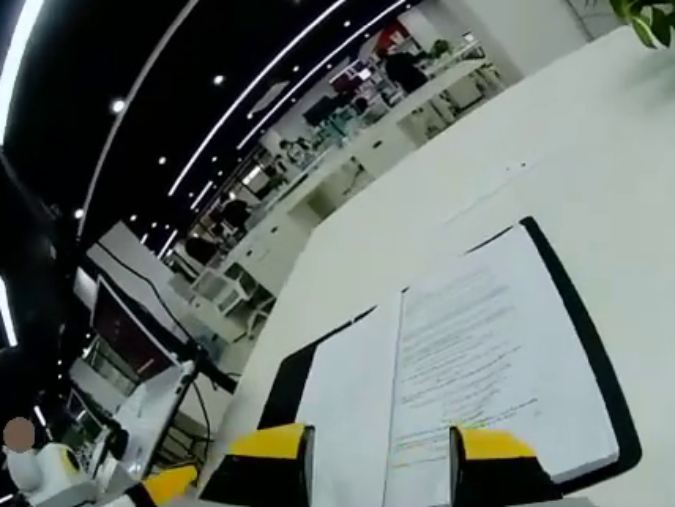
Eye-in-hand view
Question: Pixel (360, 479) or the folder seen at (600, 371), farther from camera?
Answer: pixel (360, 479)

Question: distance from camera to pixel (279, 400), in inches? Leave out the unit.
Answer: 19.7

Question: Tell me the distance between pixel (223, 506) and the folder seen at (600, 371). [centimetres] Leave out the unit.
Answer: 24.4

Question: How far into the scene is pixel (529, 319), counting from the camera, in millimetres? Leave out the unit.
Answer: 252

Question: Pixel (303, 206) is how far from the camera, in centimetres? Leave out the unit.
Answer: 304.9

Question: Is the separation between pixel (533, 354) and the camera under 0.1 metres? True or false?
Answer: False

